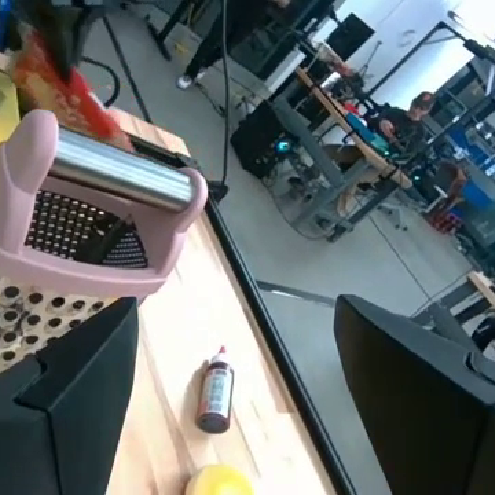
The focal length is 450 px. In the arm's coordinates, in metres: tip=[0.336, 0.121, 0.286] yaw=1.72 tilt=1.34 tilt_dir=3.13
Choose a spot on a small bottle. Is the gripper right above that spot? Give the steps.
Small bottle: pixel (215, 404)
Spot straight below the gripper: below the picture
Offset right in the picture ≈ 0.197 m
Offset up in the picture ≈ 0.210 m
Picture right, in the arm's axes = (cos(yaw), sin(yaw)) = (cos(1.72), sin(1.72)) = (-0.149, 0.989)
Picture up, in the arm's axes = (-sin(yaw), cos(yaw)) = (-0.989, -0.149)
Move = offset right × picture right + offset up × picture up = 0.197 × (-0.149, 0.989) + 0.210 × (-0.989, -0.149) = (-0.237, 0.164) m
Goal = tip + move = (0.336, 0.121) + (-0.237, 0.164) = (0.099, 0.285) m
Length of the move = √((-0.237)² + 0.164²) = 0.288 m
Lined up (within 0.02 m)? 0.288 ≥ 0.02, so no
